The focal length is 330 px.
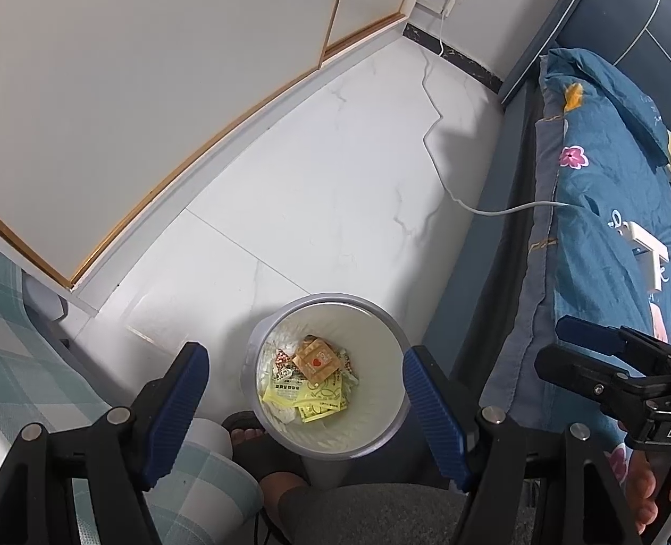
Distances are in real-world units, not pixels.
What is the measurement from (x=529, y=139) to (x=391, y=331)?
55.3 centimetres

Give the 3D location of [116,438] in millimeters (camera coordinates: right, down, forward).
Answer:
(-50, 40, 57)

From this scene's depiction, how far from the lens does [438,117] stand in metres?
0.95

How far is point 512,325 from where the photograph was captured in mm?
347

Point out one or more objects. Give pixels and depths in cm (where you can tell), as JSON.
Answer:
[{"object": "sandal", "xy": [261, 441], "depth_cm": 44.3}, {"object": "white round trash bin", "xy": [372, 330], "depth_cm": 44.2}, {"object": "blue floral quilt", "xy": [612, 202]}, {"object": "brown wrapper", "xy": [316, 361], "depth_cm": 52.8}, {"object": "white charging cable", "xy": [492, 213]}]

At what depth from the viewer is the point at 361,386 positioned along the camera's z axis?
0.49m

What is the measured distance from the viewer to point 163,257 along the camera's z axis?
0.58 metres

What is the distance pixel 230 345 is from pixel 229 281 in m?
0.12

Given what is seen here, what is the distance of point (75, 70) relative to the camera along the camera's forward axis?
205 mm

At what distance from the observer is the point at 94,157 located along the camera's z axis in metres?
0.32

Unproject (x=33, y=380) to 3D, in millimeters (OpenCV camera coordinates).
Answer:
(-236, 89, 165)

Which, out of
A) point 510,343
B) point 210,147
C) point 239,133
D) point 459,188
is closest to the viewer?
point 510,343

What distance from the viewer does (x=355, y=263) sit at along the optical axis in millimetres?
675

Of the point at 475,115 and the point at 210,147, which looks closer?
the point at 210,147

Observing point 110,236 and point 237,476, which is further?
point 110,236

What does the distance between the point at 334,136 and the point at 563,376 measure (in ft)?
2.60

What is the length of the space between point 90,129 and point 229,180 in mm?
399

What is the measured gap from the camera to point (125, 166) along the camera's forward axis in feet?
1.26
